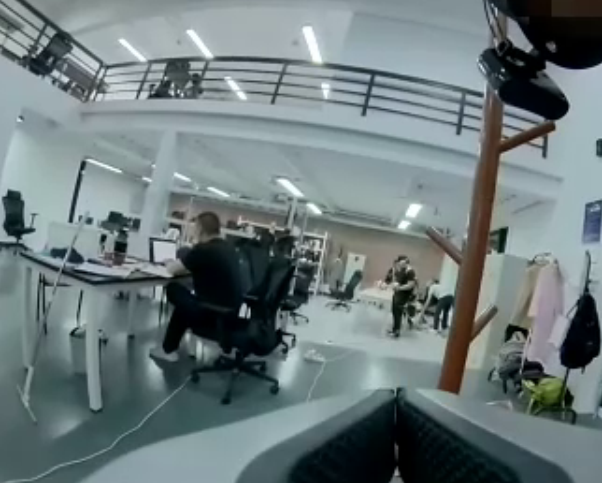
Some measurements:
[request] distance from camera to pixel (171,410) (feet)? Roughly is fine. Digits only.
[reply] 5
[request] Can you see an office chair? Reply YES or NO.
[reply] YES.
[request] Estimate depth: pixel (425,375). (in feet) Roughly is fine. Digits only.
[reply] 9
